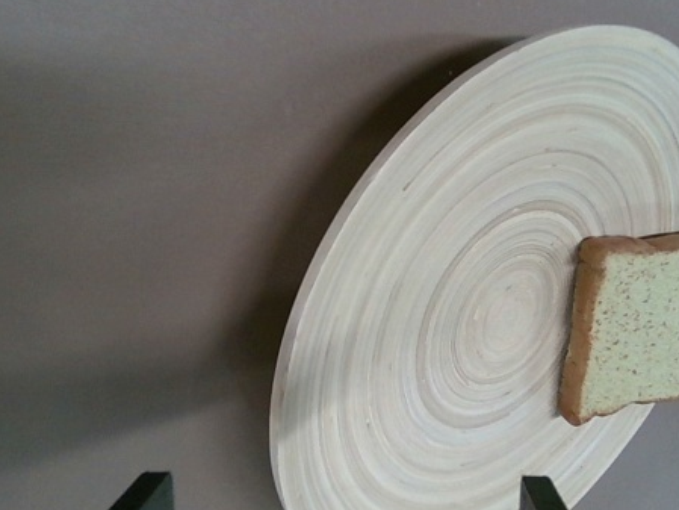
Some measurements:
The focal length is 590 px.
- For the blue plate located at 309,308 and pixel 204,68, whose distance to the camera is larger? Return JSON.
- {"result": null}
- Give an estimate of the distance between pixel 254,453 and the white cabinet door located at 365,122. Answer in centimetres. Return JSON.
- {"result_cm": null}
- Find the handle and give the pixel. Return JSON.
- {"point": null}
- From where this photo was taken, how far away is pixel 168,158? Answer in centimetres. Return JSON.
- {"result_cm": 19.8}
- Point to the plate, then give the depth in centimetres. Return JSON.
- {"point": [501, 335], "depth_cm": 30.8}
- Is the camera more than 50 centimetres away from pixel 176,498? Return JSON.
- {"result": false}
